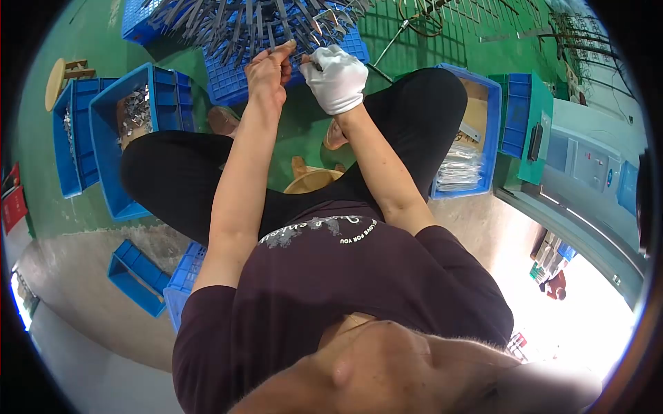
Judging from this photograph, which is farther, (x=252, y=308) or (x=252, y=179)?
(x=252, y=179)

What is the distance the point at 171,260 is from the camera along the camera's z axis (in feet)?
2.80

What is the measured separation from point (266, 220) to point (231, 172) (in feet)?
0.43

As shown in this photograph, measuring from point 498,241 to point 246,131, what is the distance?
6.290ft

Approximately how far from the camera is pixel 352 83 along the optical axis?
0.923 feet

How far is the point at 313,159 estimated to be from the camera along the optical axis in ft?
2.48

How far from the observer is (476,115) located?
0.61 metres

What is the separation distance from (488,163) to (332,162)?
23.20 inches

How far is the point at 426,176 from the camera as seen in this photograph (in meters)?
0.41

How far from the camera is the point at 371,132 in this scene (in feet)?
1.10

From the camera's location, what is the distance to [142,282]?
2.513ft

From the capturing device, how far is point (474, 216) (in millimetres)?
1077

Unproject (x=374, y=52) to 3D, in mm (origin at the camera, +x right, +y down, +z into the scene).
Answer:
(172, -559, 632)

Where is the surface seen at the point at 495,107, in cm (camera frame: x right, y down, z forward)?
(57.6, -32.9, 50.7)

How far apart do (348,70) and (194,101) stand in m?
0.64

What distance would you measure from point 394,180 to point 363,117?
11.6 centimetres

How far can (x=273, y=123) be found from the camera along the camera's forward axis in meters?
0.29

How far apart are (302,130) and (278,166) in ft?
0.52

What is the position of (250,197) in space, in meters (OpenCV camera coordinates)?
(-0.115, -0.009, 0.302)
